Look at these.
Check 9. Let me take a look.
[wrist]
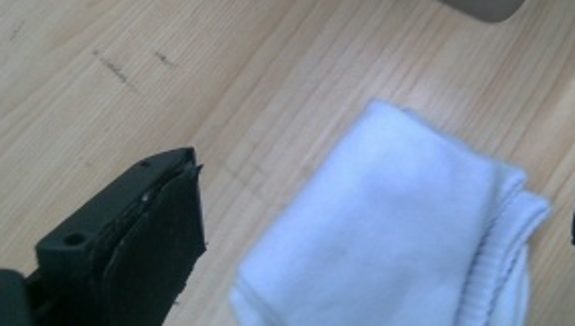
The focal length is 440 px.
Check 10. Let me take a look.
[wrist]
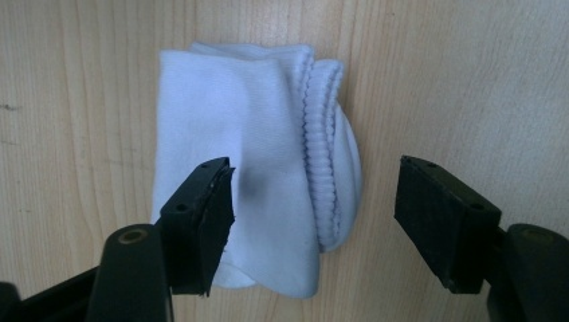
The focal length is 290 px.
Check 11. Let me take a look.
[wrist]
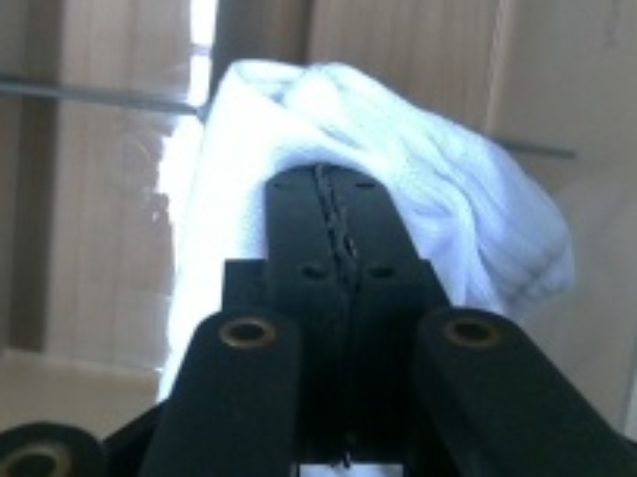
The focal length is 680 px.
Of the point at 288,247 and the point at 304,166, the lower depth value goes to the point at 288,247.
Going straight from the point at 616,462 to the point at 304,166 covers 61 millimeters.
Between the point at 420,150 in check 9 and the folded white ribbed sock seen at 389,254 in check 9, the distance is 36 millimeters.
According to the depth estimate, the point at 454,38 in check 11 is 151 millimeters from the camera.
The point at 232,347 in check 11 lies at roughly 69 millimeters from the camera.
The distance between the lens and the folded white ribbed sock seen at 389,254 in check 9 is 143 millimeters.
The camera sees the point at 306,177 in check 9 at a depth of 190 millimeters.
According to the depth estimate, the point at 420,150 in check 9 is 148 millimeters from the camera.
